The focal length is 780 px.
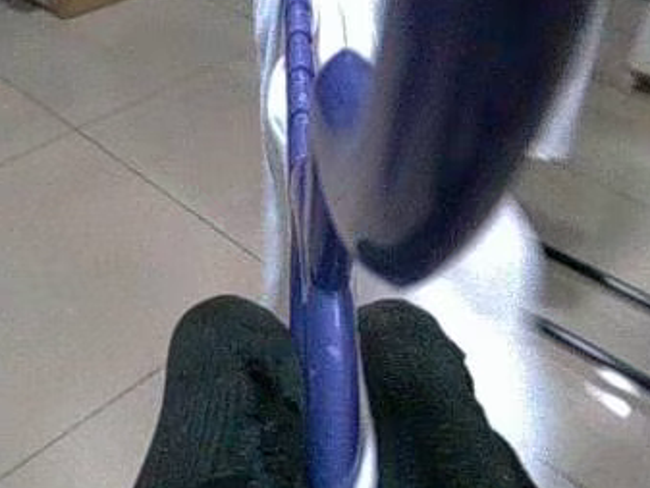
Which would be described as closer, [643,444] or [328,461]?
[328,461]

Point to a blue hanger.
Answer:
(319,334)

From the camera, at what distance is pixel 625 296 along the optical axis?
3.566ft

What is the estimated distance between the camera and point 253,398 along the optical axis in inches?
2.75

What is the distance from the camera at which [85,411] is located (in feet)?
3.03

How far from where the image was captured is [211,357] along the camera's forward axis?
7.4 cm

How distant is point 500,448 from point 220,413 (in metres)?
0.03

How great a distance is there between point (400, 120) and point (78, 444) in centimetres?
91.1

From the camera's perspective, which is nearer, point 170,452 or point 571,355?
point 170,452

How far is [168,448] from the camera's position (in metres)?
0.07

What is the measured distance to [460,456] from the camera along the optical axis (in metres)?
0.07

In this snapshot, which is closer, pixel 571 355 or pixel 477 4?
pixel 477 4

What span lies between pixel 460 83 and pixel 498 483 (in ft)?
0.11

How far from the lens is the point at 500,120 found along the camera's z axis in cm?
6.2

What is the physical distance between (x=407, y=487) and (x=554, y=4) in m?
0.04

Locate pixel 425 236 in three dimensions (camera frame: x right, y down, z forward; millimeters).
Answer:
(9, -1, 70)

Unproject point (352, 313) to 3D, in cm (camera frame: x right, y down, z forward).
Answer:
(0.3, 0.7, 7.9)

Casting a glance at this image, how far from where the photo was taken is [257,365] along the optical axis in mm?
74
